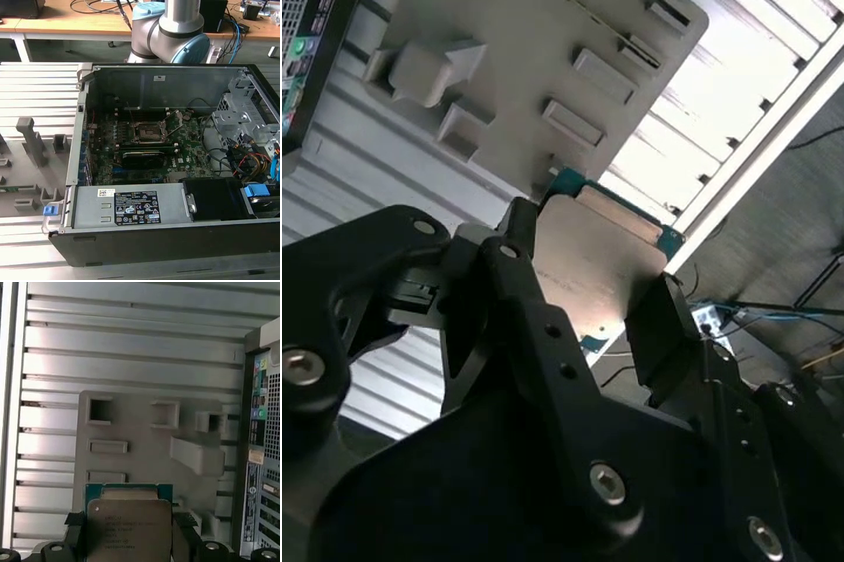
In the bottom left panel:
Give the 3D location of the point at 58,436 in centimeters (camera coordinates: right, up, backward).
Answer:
(-12.2, -2.2, -43.1)

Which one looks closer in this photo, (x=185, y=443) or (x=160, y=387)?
(x=185, y=443)

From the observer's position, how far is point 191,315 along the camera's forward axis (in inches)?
17.83

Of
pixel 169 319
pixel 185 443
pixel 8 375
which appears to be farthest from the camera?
pixel 169 319

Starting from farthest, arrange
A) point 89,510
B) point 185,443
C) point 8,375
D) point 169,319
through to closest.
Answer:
point 169,319 → point 8,375 → point 185,443 → point 89,510

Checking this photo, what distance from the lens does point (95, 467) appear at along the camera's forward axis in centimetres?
43.2

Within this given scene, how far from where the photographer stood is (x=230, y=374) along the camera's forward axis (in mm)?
466

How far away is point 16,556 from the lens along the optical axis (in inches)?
3.87

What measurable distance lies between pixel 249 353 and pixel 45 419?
31.8 centimetres

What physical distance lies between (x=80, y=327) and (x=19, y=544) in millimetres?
338

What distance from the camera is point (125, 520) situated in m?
0.143

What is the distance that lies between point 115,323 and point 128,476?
0.753 ft

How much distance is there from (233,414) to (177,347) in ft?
0.443

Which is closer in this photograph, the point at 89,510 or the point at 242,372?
the point at 89,510

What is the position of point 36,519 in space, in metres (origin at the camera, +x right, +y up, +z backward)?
(-0.155, -0.145, -0.433)

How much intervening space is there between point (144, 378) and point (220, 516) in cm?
24.4

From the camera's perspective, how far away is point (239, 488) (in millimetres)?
460

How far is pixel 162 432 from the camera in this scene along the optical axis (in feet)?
1.468

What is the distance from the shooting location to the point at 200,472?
31.5 centimetres

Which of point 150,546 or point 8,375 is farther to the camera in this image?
point 8,375

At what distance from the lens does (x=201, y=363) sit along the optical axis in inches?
18.10

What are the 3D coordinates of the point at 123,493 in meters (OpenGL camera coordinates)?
(-0.008, -0.036, -0.148)

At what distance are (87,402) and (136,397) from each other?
0.265 ft
